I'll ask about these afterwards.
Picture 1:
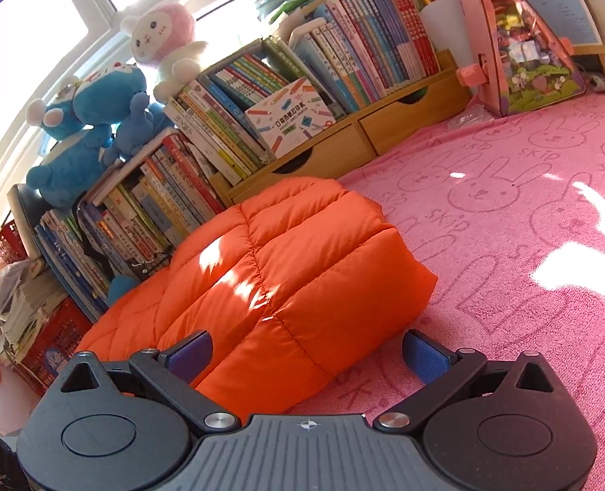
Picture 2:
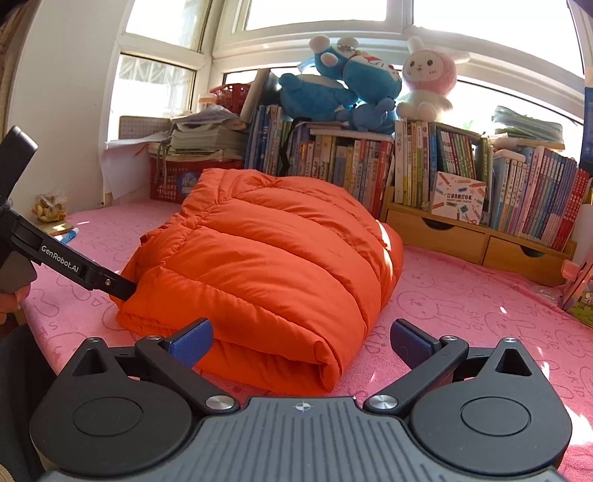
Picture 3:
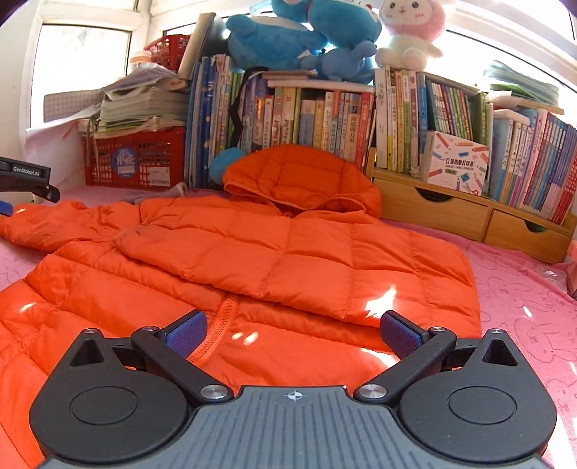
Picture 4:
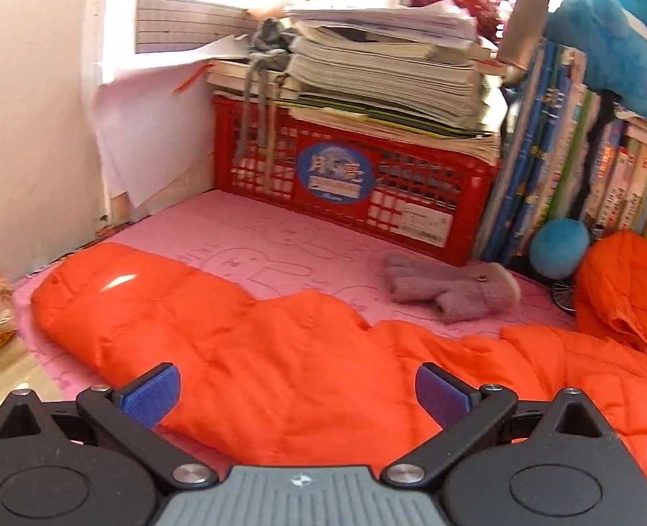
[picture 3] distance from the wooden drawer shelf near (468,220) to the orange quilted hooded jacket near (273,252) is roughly 38.9cm
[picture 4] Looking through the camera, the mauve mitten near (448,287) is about 33.3cm away.
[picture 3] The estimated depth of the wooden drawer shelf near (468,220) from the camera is 42.9cm.
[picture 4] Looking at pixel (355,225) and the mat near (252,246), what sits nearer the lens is the mat near (252,246).
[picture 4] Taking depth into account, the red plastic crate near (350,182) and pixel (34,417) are 42.2cm apart.
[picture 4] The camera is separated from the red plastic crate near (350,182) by 44.8cm.
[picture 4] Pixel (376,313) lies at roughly 31.9cm from the camera.
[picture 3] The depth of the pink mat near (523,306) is 26.4cm.
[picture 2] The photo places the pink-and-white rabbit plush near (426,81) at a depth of 55.2cm.
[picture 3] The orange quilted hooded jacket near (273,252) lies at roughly 25.6cm from the camera.
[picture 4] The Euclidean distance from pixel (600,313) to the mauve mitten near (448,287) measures 17.0cm.
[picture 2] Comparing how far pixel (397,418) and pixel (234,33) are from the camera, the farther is pixel (234,33).
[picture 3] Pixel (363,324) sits 18.3cm from the camera.
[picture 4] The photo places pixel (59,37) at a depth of 22.7cm.
